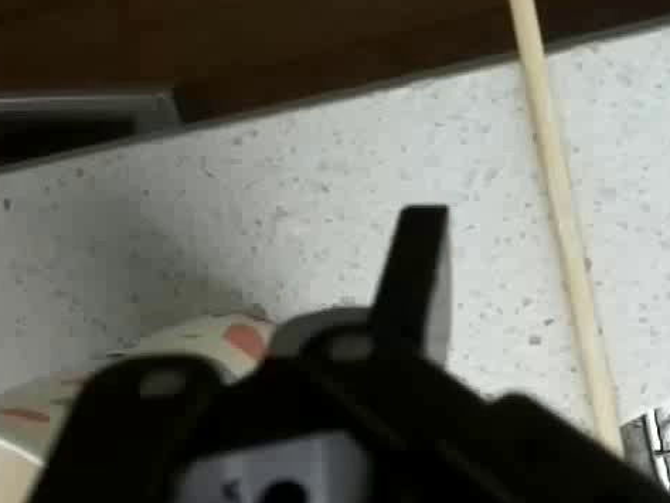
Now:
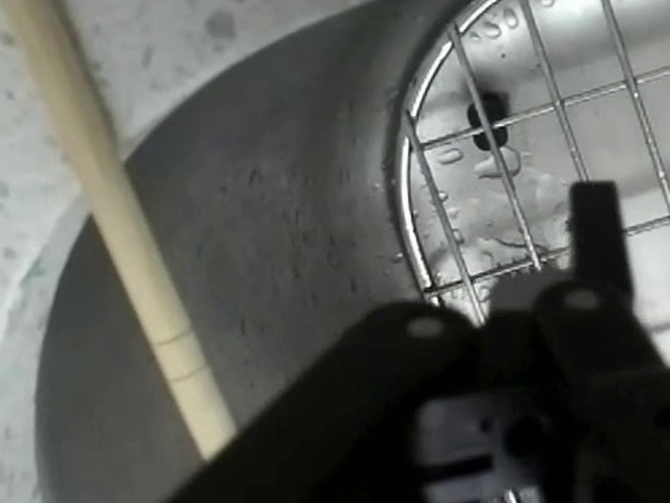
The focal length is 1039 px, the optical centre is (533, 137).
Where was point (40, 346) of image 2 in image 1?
out of view
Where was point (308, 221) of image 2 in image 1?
hidden
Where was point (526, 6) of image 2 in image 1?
out of view
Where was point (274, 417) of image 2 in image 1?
on the gripper
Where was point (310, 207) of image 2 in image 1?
hidden
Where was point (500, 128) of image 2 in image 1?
out of view
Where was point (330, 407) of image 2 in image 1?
on the gripper
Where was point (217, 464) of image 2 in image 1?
on the gripper
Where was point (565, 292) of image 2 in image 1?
on the gripper
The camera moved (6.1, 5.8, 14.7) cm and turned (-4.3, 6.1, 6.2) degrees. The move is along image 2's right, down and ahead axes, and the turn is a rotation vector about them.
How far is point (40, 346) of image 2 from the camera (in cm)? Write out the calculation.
Match in image 1: out of view, so can't triangulate
Depth ~ 17.4 cm
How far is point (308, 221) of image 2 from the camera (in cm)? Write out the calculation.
Match in image 1: hidden, so can't triangulate
Depth ~ 33.8 cm
